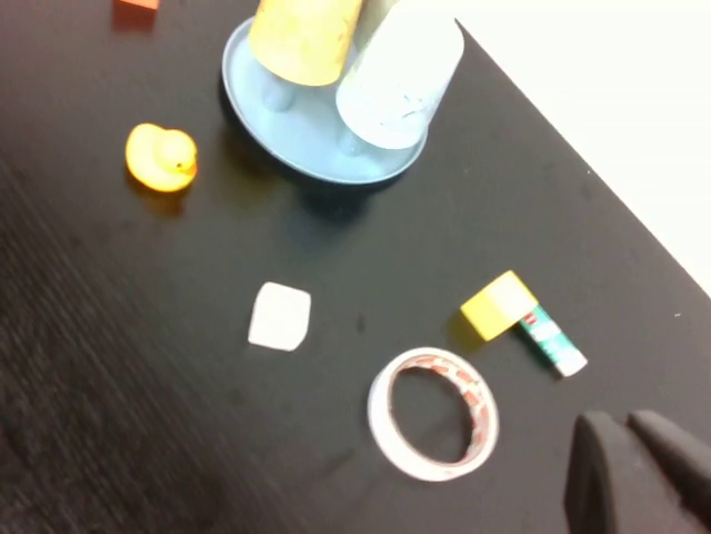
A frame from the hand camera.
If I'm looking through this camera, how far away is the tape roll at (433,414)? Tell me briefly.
Depth: 19.8 inches.
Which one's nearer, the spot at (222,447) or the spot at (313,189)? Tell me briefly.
Closer: the spot at (222,447)
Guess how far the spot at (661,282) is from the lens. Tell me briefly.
Maybe 26.8 inches.
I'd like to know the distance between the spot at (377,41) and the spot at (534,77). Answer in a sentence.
I'd say 12.2 inches.
